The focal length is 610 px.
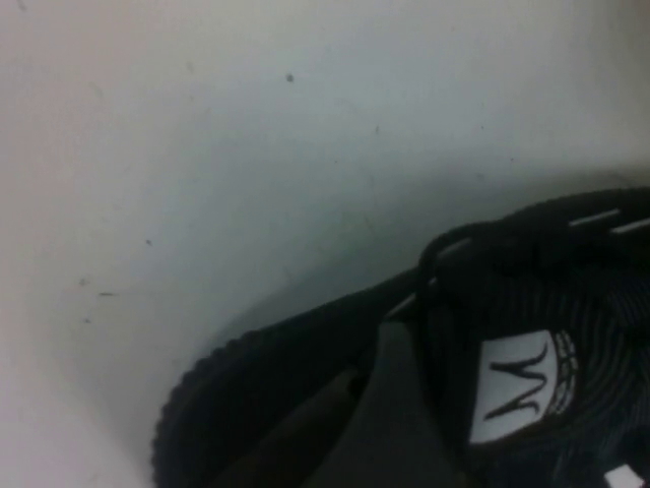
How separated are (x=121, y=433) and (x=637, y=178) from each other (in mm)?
251

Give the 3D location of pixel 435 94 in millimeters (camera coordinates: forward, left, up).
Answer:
(287, -56, 73)

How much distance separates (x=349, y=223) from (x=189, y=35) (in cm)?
12.1

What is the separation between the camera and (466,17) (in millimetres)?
296

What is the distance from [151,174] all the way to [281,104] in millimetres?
69

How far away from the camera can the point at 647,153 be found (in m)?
0.278

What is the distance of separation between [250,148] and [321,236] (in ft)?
0.175

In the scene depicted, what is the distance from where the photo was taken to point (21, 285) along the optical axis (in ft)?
0.887

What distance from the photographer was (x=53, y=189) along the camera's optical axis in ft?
0.917

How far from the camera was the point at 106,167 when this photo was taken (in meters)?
0.282

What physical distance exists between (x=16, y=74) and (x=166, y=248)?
0.111 meters

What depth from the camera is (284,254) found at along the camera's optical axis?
27.2 cm

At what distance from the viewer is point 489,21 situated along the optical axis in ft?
0.968

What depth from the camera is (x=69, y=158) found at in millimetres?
283

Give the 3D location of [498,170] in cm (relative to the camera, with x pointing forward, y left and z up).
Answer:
(27.8, -8.2, 3.7)

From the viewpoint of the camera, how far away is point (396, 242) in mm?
272

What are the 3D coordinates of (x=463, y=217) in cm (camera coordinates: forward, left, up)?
(27.4, -6.6, 1.5)

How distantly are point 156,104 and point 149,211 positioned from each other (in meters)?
0.053
